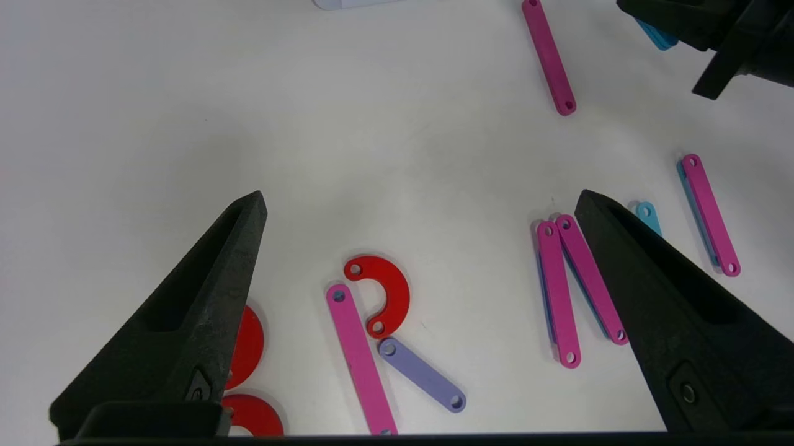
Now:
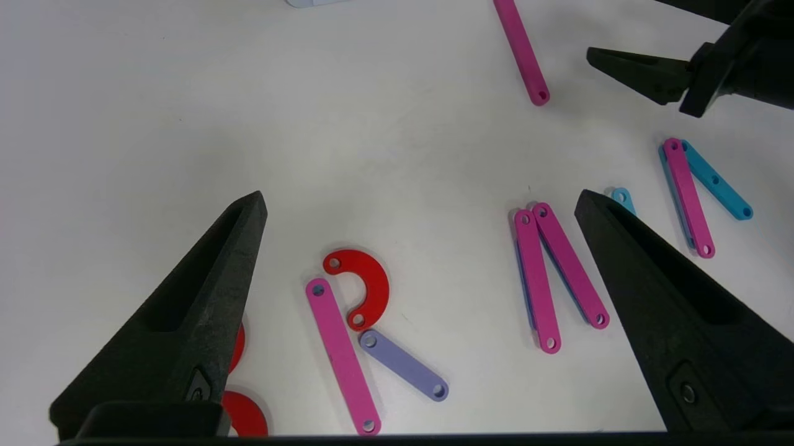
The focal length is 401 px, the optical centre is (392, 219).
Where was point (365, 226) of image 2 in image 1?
[386, 232]
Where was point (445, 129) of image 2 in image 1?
[469, 136]
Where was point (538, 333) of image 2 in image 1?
[558, 347]
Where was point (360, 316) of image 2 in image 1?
[379, 323]
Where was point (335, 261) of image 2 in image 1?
[356, 267]
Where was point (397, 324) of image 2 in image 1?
[417, 333]
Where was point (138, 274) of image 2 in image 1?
[160, 274]
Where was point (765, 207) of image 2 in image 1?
[793, 225]
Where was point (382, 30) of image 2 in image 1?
[409, 35]
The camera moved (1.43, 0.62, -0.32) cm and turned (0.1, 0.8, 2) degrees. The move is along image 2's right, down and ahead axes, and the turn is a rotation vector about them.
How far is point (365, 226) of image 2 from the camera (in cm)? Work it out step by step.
Match in image 1: (386, 232)
Lens distortion: small
Corrected for the turn = (386, 232) rotated by (-0.1, -0.8, -2) degrees = (381, 233)
Disparity in x = 381 - 365 = 16 px
Pixels from centre = 381 - 392 = -11 px
Depth = (focal length · move right - pixels from centre · move ahead) / disparity = (401 · 1.43 - (-11) · (-0.32)) / 16 = (573.43 - 3.52) / 16 = 569.91 / 16 = 35.6 cm
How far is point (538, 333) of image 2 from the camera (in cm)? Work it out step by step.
Match in image 1: (558, 347)
Lens distortion: small
Corrected for the turn = (558, 347) rotated by (-0.1, -0.8, -2) degrees = (556, 341)
Disparity in x = 556 - 538 = 18 px
Pixels from centre = 556 - 392 = 164 px
Depth = (focal length · move right - pixels from centre · move ahead) / disparity = (401 · 1.43 - 164 · (-0.32)) / 18 = (573.43 - (-52.48)) / 18 = 625.91 / 18 = 34.8 cm
